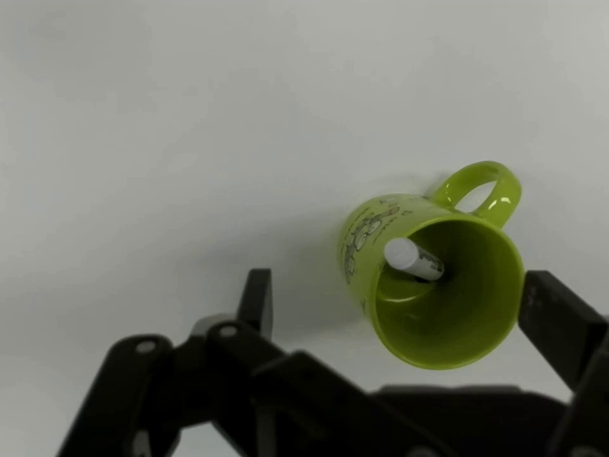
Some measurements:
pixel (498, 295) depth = 258 mm
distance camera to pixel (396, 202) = 285 mm
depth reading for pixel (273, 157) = 312 mm
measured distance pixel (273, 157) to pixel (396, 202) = 88 mm
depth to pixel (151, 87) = 295 mm
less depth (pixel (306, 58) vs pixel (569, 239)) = Pixel (306, 58)
